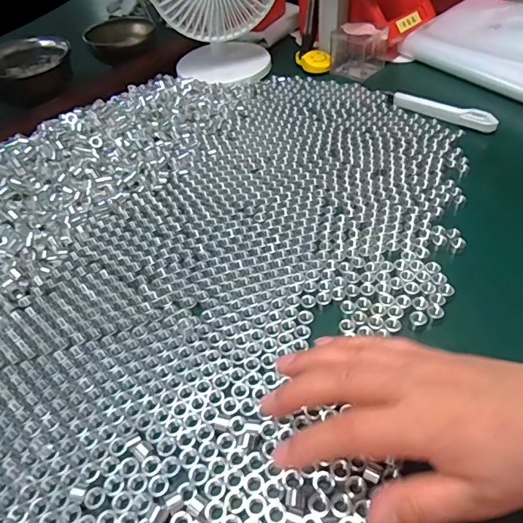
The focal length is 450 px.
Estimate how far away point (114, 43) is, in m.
0.672
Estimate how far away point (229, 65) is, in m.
0.634
